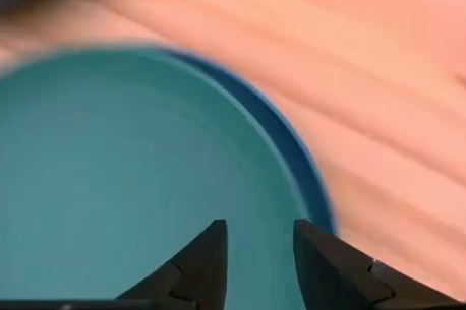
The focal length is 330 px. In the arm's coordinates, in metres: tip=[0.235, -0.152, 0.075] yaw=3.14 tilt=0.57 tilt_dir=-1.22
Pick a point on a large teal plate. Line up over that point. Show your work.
Large teal plate: at (106, 150)
Going straight down, the gripper lands at: (283, 231)
Offset right in the picture ~ -0.115 m
Offset up in the picture ~ 0.053 m
Picture right, in the arm's axes = (cos(yaw), sin(yaw)) = (cos(3.14), sin(3.14)) = (-1.000, 0.002)
Picture up, in the arm's axes = (-sin(yaw), cos(yaw)) = (-0.002, -1.000)
Move = offset right * picture right + offset up * picture up = -0.115 * (-1.000, 0.002) + 0.053 * (-0.002, -1.000) = (0.115, -0.053) m
New position = tip + move = (0.235, -0.152) + (0.115, -0.053) = (0.350, -0.205) m
Length of the move = sqrt(0.115**2 + (-0.053)**2) = 0.127 m
Lined up before moving (within 0.02 m)? 0.127 >= 0.02, so no
